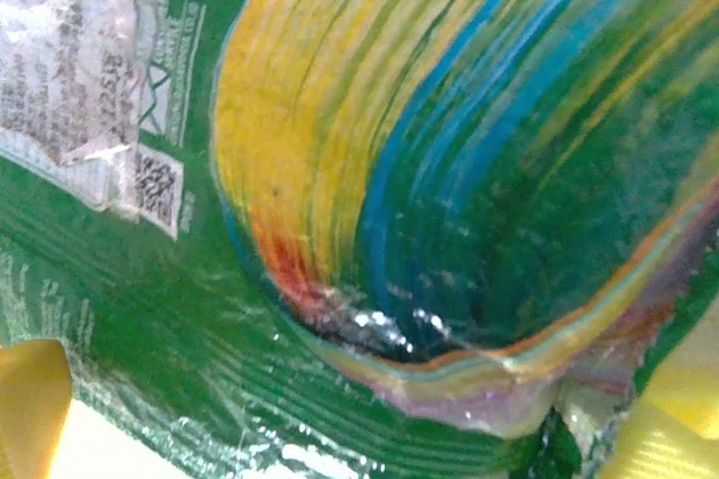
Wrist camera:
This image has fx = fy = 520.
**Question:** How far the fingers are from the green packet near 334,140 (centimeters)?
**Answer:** Measured at the fingertips, my distance to the green packet near 334,140 is 5.5 cm.

